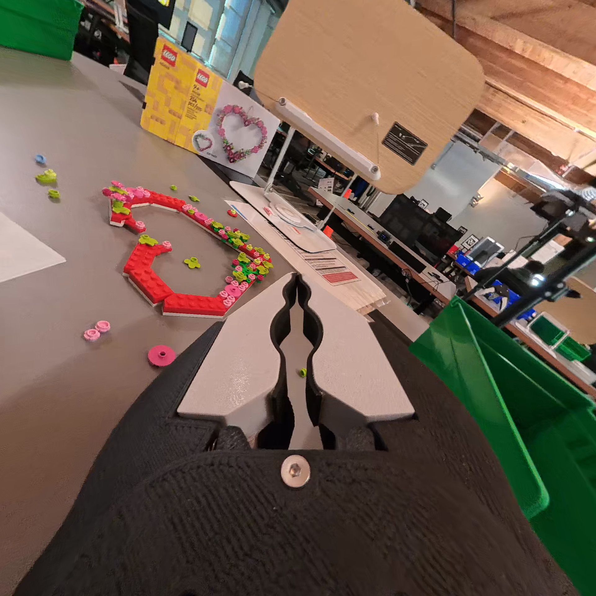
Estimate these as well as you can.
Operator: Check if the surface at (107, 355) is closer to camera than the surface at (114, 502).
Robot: no
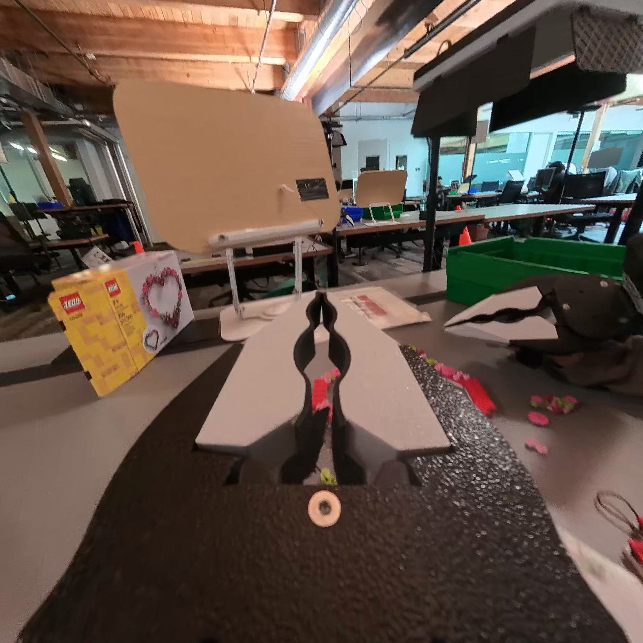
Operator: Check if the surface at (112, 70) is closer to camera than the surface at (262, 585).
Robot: no
